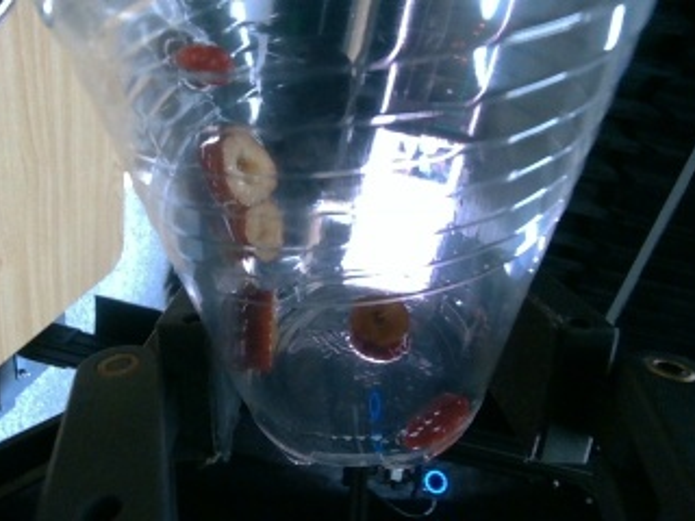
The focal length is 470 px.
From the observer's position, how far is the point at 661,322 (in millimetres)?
1882

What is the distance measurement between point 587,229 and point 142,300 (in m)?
1.909

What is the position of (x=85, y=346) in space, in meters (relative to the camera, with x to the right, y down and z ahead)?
(-0.734, 0.241, 1.269)

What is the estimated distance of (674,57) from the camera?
1738 mm

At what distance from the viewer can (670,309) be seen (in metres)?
1.873

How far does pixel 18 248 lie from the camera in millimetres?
321

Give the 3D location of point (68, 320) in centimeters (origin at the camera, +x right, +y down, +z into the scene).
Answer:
(-93.0, 19.9, 150.5)

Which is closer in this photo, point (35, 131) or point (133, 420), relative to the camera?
point (133, 420)

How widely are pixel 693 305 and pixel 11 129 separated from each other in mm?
2207

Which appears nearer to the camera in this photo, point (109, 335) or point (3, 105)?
point (3, 105)

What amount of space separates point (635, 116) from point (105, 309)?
192.3 centimetres

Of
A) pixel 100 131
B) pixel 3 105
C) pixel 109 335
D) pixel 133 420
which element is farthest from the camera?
pixel 109 335

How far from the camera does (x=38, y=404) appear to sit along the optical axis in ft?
4.523

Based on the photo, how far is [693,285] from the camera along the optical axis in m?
1.858

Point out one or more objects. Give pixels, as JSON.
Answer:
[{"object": "cup", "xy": [365, 218]}]

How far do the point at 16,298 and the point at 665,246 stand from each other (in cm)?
207.8

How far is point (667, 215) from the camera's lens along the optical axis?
180.8cm

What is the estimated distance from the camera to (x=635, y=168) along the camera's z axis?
1.813 metres
